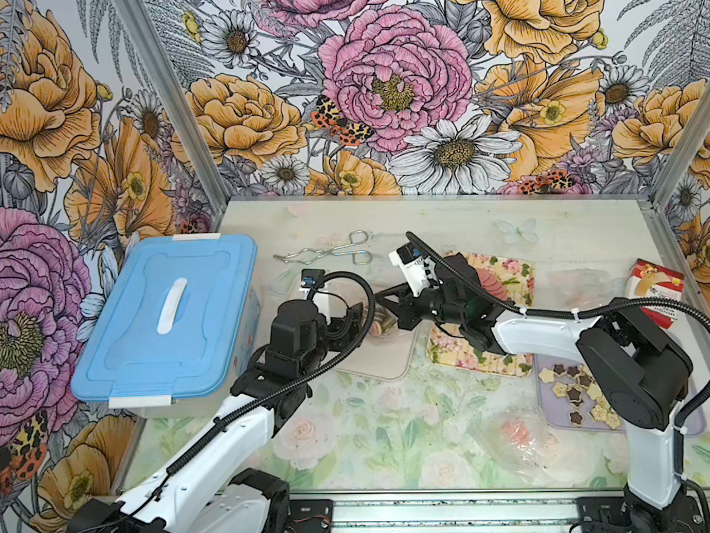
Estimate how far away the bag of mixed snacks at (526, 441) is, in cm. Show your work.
Actual size ≈ 15.7 cm
Endpoints: (484, 441), (567, 441)
Size in the image = 567 - 484 = 83 px
Focal length ≈ 460 px
Distance from the camera = focal length × actual size / size in the image = 460 × 15.7 / 83 = 87.0 cm
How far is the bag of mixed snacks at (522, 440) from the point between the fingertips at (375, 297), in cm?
36.6
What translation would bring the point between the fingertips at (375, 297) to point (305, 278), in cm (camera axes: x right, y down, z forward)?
-9.3, -4.9, -15.9
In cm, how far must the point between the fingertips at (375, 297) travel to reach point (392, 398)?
20.2
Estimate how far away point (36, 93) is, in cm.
67.6
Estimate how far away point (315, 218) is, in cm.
121.9
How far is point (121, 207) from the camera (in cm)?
87.2
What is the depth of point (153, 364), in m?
0.75
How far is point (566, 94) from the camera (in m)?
1.04
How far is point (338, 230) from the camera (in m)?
1.17
